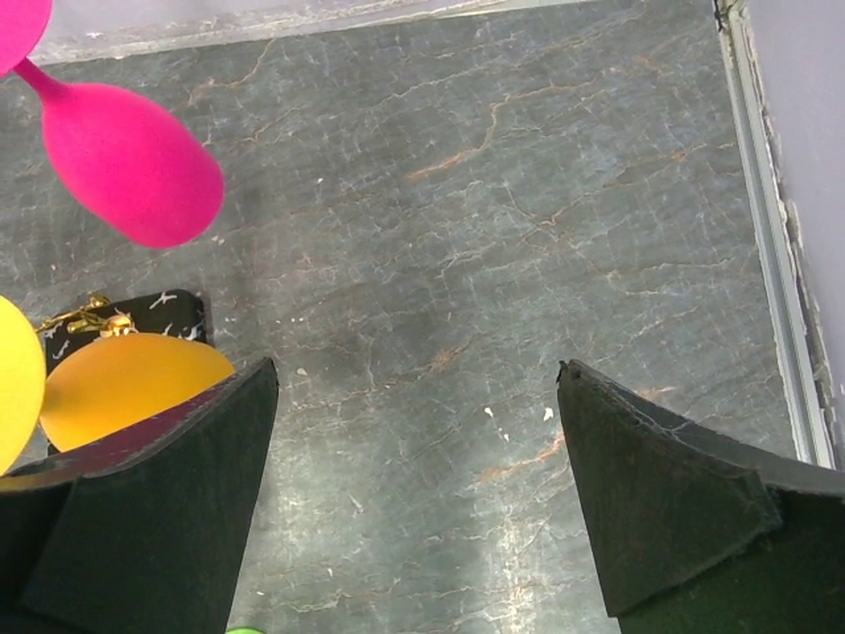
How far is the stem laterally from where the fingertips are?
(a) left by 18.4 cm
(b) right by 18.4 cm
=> a
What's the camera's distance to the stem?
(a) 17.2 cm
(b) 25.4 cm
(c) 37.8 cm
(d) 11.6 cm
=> b
